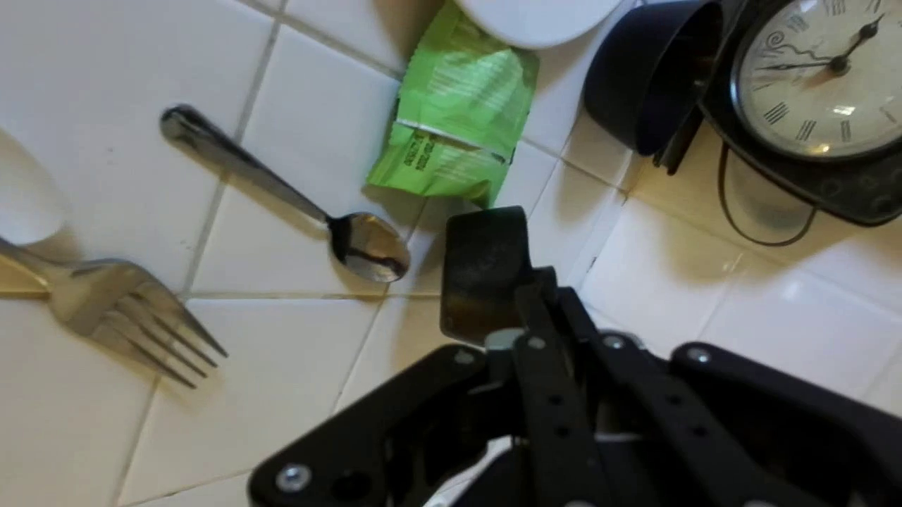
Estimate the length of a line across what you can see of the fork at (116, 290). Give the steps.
Actual size ≈ 3.2 cm
Opposite edges: (93, 339), (130, 262)
Apparent size = √((130 - 93)² + (339 - 262)²) = 85 px
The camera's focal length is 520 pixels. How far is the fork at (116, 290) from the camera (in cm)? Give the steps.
Distance from the camera = focal length · actual size / apparent size = 520 · 3.2 / 85 = 19.6 cm
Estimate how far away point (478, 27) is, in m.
0.222
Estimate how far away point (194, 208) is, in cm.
19.2
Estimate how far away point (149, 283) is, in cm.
18.8
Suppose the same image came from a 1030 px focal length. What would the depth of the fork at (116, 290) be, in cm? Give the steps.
Distance from the camera = focal length · actual size / apparent size = 1030 · 3.2 / 85 = 38.8 cm
